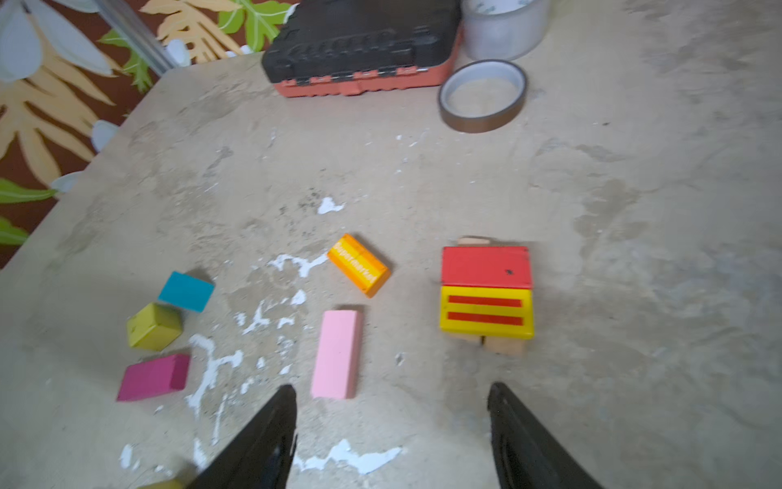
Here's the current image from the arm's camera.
With a horizontal ruler's zero at the left edge of the photo, which has the smaller reading, the pink block @ [340, 328] or the striped yellow block @ [484, 311]?
(A) the pink block (B) the striped yellow block

A

To stop the red block @ [473, 265] from being pushed sideways into the pink block @ [340, 328], which side of the red block @ [473, 265] should a stopper go on, right or left, as the camera sees it?
(A) left (B) right

A

If this image were rotated 180 degrees, which side of the striped yellow block @ [484, 311] would the gripper be on, right or left?
(A) right (B) left

A

